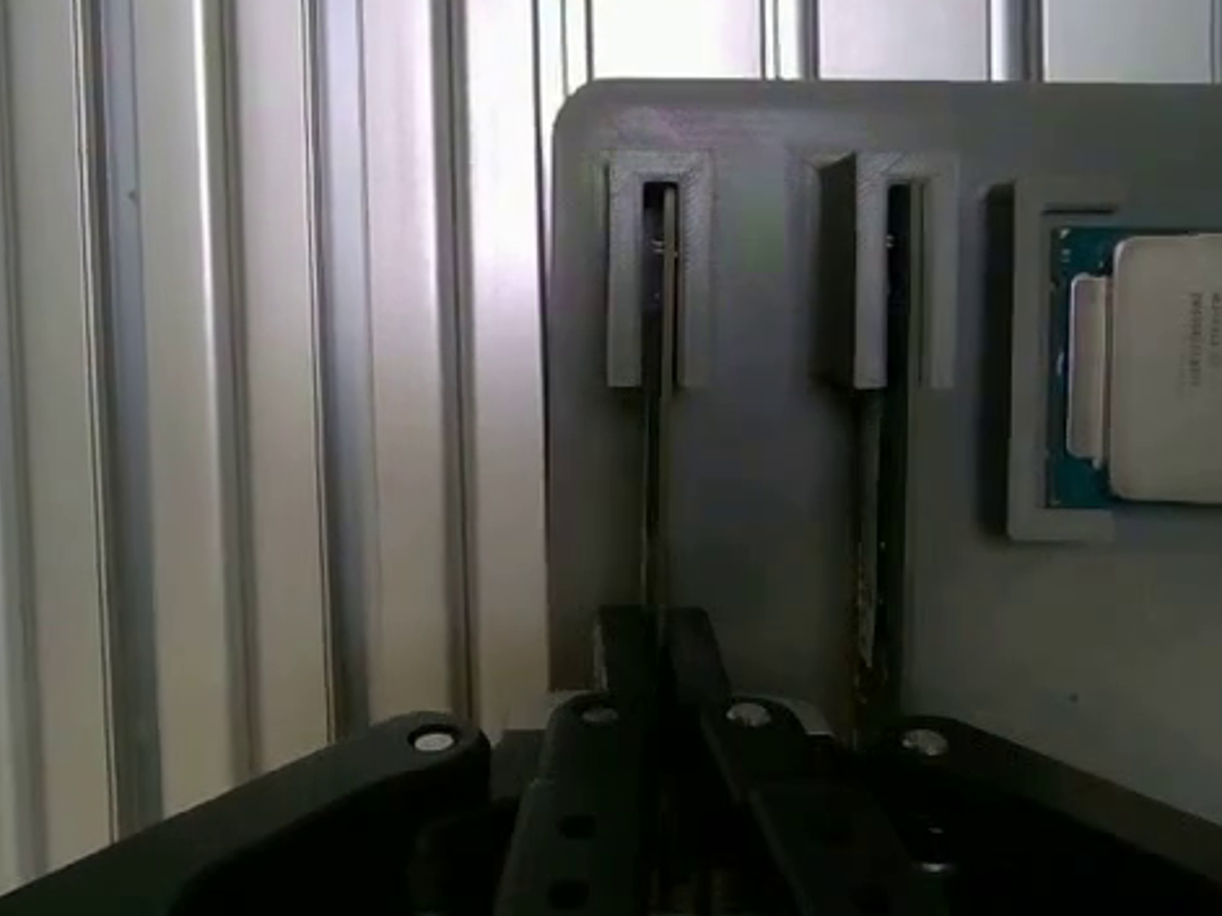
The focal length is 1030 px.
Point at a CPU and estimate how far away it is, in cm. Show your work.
Position in the image: (1210, 364)
Edge pixels: (1214, 504), (1218, 234)
Apparent size = sqrt((1218 - 1214)**2 + (504 - 234)**2) = 270 px
Actual size ~ 4.2 cm
Distance = focal length * actual size / apparent size = 1030 * 4.2 / 270 = 16.0 cm
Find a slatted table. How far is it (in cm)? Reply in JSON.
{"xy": [138, 341], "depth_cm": 18.0}
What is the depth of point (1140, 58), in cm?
17.6
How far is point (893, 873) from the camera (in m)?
0.08
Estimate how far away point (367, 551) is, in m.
0.18
